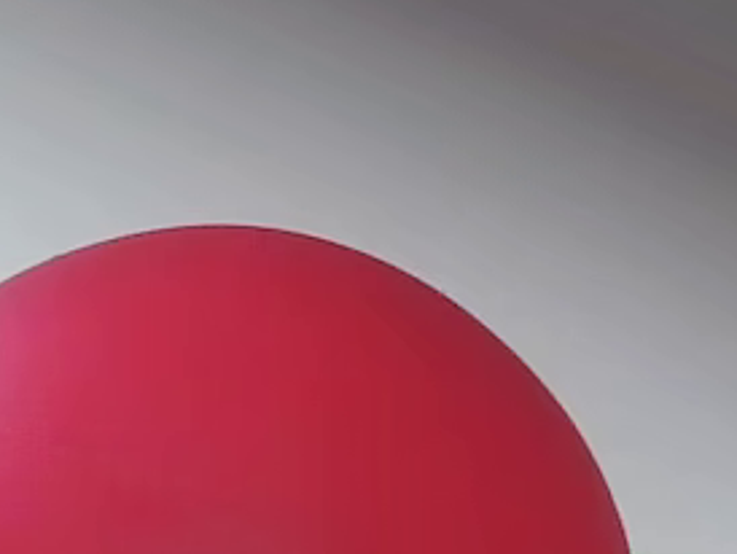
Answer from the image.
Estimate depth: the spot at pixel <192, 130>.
160 millimetres
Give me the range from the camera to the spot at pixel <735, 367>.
142 millimetres
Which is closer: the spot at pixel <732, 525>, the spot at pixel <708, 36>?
The spot at pixel <732, 525>
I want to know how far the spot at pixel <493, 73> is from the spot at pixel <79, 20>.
50 millimetres
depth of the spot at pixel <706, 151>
155 millimetres
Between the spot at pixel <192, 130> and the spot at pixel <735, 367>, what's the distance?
63 millimetres
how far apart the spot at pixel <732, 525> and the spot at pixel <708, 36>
58 millimetres
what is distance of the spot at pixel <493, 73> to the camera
162 millimetres
